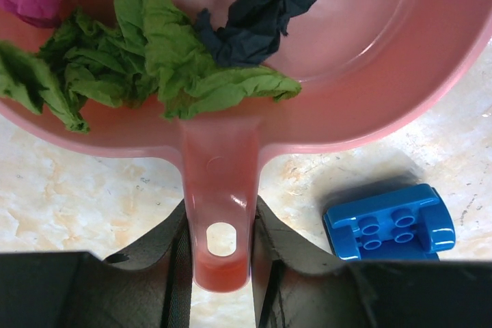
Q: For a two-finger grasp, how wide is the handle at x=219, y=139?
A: 2.5 cm
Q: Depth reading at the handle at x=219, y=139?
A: 10.0 cm
